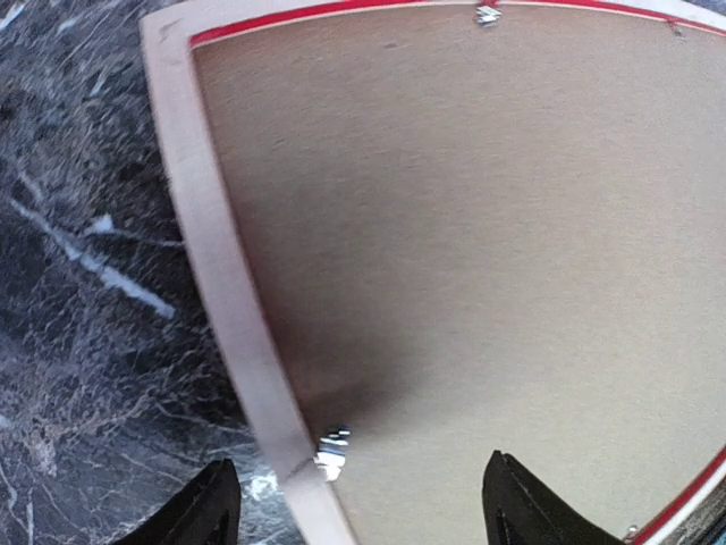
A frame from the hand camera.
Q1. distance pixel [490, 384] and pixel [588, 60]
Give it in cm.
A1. 16.0

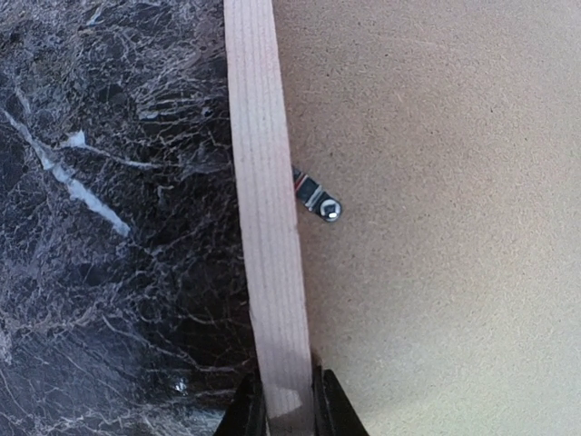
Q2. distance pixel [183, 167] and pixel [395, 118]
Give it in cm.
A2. 7.6

